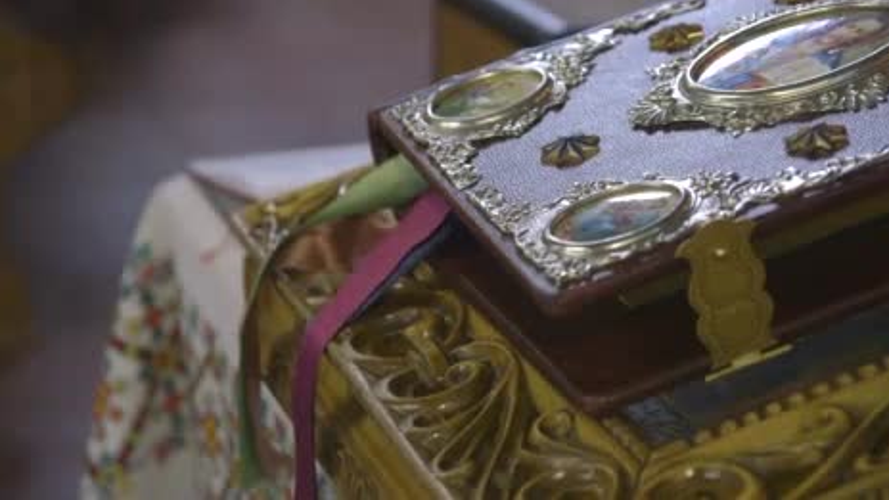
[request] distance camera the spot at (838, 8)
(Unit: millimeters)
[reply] 1103 millimeters
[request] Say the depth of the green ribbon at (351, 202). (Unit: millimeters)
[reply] 1132 millimeters
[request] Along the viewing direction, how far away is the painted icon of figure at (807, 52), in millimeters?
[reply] 1072 millimeters
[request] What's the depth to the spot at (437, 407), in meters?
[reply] 1.017 meters
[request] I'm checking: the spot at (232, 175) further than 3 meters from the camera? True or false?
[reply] False
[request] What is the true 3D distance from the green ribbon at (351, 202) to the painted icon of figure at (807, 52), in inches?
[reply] 7.7 inches
